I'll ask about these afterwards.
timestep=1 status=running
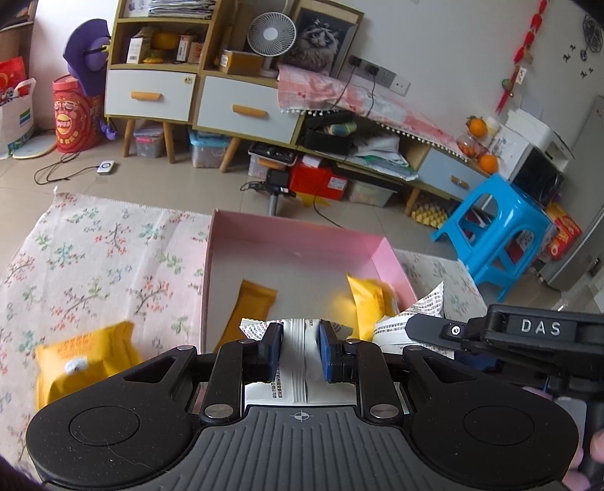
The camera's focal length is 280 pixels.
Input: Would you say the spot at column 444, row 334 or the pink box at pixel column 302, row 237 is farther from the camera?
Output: The pink box at pixel column 302, row 237
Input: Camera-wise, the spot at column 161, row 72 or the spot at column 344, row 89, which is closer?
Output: The spot at column 161, row 72
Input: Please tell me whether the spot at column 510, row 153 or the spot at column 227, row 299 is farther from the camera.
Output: The spot at column 510, row 153
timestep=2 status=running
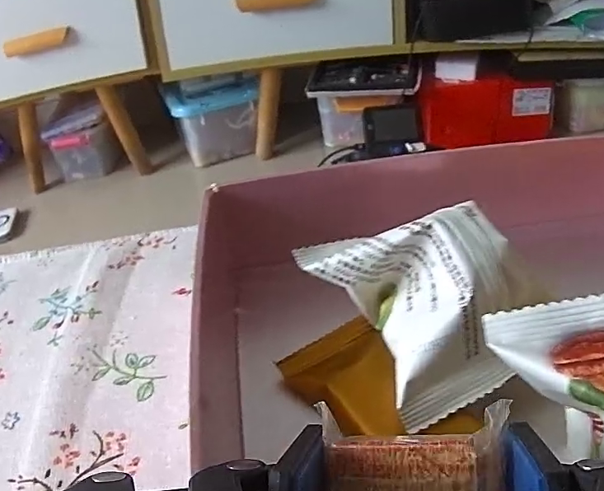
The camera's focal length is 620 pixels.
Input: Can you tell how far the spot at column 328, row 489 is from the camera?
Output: Approximately 13.0 cm
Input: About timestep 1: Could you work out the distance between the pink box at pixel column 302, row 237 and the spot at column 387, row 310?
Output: Approximately 15.2 cm
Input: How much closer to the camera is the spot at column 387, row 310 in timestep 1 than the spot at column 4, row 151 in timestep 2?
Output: 68.9 cm
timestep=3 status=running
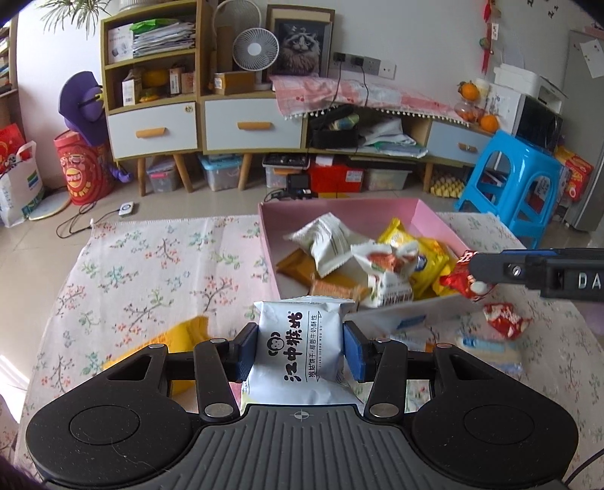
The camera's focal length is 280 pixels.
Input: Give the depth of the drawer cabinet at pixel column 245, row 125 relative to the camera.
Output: Approximately 92.3 cm
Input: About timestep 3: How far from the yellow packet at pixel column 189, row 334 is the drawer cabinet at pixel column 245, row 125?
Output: Approximately 90.7 cm
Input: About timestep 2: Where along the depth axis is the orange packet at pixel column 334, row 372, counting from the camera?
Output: Approximately 21.4 cm
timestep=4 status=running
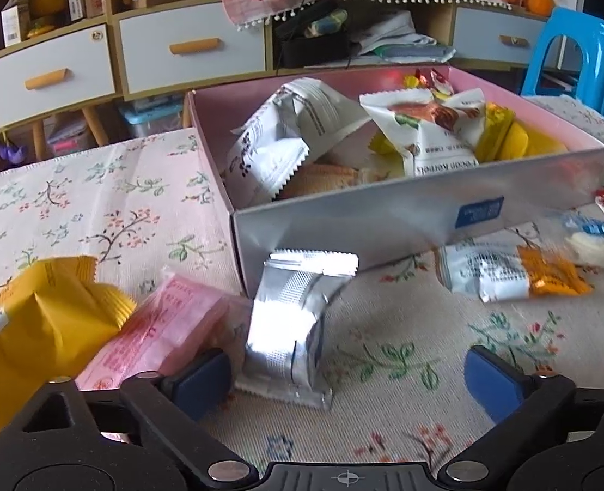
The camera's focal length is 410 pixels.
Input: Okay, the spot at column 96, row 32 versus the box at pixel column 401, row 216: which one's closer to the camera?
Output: The box at pixel column 401, row 216
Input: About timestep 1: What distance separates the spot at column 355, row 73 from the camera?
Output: Approximately 101.4 cm
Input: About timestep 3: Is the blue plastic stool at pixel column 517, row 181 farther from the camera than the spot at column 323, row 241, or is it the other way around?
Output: The blue plastic stool at pixel column 517, row 181
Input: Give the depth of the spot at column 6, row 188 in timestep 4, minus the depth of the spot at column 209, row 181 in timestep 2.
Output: -75.6 cm
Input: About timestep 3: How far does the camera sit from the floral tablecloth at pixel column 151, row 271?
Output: Approximately 31.5 cm
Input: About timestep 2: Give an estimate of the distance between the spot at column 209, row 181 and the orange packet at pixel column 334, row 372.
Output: Approximately 87.4 cm
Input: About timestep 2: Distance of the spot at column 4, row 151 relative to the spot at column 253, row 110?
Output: Approximately 45.7 cm
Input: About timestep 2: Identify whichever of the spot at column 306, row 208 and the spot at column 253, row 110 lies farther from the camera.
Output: The spot at column 253, row 110
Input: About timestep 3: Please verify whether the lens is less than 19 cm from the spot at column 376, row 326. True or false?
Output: False
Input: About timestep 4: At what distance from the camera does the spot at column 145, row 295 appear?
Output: Approximately 19.4 cm
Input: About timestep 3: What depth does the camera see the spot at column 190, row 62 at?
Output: Approximately 86.9 cm
